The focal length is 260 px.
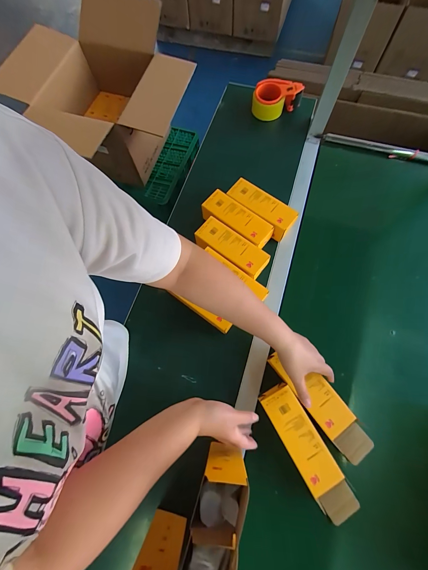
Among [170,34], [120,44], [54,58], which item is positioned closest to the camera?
[120,44]

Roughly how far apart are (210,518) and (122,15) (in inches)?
56.33

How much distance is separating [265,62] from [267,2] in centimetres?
35.0

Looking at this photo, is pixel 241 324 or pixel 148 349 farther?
pixel 148 349

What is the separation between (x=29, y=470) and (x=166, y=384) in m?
0.39

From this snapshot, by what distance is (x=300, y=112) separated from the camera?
0.81m

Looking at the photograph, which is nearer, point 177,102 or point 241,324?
point 241,324

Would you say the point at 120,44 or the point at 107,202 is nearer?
the point at 107,202

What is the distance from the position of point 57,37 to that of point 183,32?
145.4 cm

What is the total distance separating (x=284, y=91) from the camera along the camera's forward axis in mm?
764

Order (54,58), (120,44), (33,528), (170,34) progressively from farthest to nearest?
(170,34) > (54,58) > (120,44) > (33,528)

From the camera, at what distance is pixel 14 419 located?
0.19 metres

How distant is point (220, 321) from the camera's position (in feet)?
1.76

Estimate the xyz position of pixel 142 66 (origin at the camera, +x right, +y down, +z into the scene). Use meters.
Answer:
(-0.286, -0.872, 1.017)

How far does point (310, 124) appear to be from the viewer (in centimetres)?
77.7

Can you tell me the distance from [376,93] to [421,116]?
194mm

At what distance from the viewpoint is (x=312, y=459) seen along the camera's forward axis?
45.3 cm

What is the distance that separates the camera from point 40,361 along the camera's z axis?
196 mm

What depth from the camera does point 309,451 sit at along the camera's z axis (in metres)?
0.46

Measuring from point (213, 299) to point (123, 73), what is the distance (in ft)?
3.91

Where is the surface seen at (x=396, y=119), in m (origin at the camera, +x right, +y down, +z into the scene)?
(0.717, -0.654, 1.004)

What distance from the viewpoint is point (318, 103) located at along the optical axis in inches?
29.99

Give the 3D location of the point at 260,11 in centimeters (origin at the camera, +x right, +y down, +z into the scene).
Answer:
(32.3, -188.2, 175.3)
